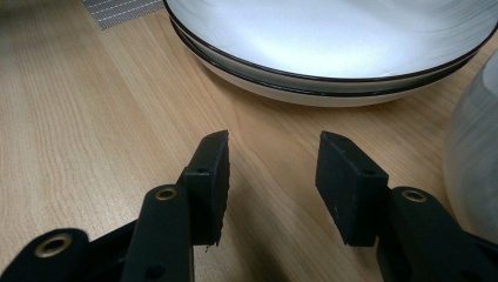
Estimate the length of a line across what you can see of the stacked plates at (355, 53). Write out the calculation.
Actual span ≈ 12.1 cm
Opposite edges: (194, 53), (476, 53)
Apparent span = 476 − 194 = 282 px
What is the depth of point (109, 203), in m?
0.11
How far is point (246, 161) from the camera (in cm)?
12.4
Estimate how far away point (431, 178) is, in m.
0.12
